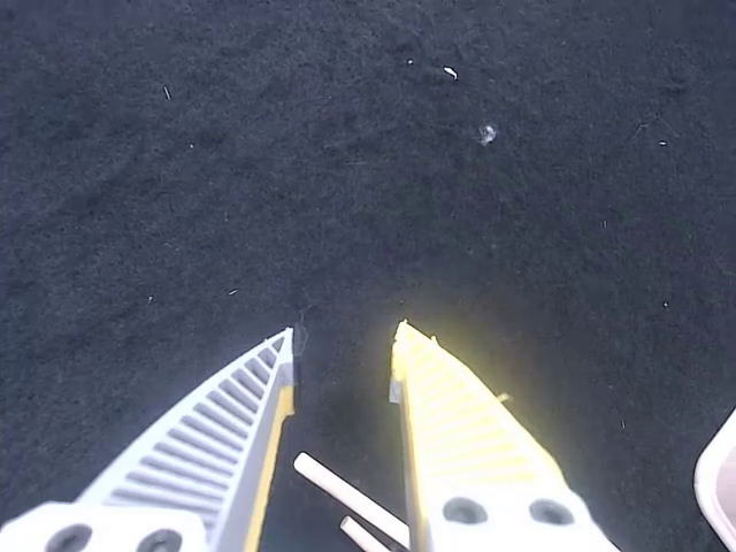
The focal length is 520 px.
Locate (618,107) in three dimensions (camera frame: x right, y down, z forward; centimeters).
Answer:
(13.0, -8.0, 26.0)

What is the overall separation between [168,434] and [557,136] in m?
0.22

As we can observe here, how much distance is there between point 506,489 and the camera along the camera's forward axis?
8.3 cm

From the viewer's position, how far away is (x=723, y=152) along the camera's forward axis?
0.27m

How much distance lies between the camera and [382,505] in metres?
0.18

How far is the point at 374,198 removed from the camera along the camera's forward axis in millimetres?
211

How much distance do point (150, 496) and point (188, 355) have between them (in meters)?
0.10

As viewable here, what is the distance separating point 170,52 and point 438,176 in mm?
117

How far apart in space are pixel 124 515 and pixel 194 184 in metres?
0.14

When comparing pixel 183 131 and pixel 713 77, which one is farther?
pixel 713 77

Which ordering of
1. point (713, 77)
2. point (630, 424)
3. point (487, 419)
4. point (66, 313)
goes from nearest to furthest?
point (487, 419) < point (66, 313) < point (630, 424) < point (713, 77)

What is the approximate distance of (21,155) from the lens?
0.586ft

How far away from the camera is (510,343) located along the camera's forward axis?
210 millimetres

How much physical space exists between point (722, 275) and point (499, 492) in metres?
0.23

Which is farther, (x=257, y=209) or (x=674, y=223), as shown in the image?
(x=674, y=223)

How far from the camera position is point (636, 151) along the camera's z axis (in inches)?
10.08

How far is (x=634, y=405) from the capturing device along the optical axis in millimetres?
218

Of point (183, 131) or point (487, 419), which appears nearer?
point (487, 419)

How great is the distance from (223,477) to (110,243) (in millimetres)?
117

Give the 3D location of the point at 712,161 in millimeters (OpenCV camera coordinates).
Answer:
(183, -55, 268)

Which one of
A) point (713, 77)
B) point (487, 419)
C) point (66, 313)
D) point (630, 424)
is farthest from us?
point (713, 77)

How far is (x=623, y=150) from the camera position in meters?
0.25

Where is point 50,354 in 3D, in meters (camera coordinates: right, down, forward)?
(-0.096, 0.027, 0.165)
